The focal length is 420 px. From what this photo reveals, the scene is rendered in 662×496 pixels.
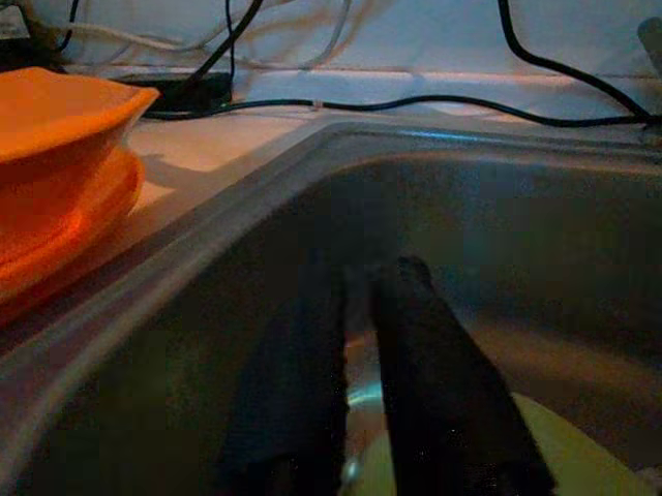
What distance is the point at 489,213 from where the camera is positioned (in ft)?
1.030

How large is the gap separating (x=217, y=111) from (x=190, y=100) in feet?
0.122

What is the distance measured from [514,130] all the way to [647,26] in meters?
0.102

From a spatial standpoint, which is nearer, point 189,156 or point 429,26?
point 189,156

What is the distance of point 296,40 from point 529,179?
27.2 cm

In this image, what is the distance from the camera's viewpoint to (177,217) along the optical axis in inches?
8.46

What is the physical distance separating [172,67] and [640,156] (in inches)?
18.63

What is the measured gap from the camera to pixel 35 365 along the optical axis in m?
0.124

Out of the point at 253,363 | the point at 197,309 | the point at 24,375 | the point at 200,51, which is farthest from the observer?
the point at 200,51

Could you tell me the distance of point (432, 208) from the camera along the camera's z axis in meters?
0.320

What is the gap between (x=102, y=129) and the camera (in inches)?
5.73

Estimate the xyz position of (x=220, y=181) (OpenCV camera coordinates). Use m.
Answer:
(-0.071, -0.040, 0.264)

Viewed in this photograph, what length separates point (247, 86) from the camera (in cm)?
45.2

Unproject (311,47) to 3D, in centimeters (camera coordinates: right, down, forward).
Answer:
(-2.0, -20.2, 41.9)

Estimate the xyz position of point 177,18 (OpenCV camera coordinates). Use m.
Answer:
(-0.172, -0.253, 0.456)

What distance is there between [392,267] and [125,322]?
4.22 inches

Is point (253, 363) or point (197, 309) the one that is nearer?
point (253, 363)

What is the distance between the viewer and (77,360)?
13.1 centimetres

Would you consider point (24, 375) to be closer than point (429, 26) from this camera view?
Yes

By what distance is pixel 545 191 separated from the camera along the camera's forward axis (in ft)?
0.968

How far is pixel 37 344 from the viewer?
13.0 centimetres

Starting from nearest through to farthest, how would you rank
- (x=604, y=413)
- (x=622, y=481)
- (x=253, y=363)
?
(x=253, y=363), (x=622, y=481), (x=604, y=413)
